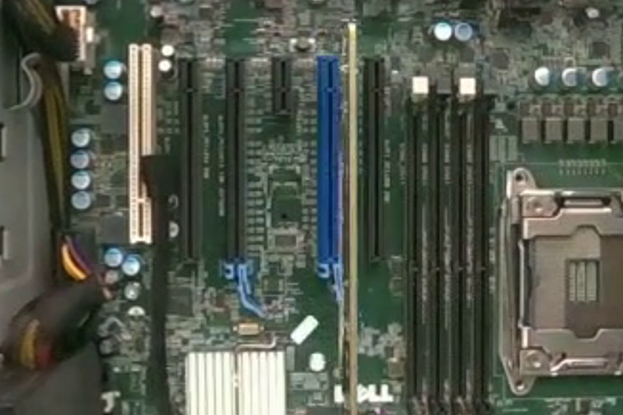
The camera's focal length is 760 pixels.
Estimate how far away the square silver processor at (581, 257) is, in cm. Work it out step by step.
Actual size ≈ 8.4 cm
Opposite edges: (580, 189), (583, 374)
Size in the image = sqrt((583 - 580)^2 + (374 - 189)^2) = 185 px
Distance from the camera = focal length * actual size / size in the image = 760 * 8.4 / 185 = 34.5 cm
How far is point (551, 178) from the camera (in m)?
0.343
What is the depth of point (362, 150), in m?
0.340
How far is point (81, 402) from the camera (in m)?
0.284
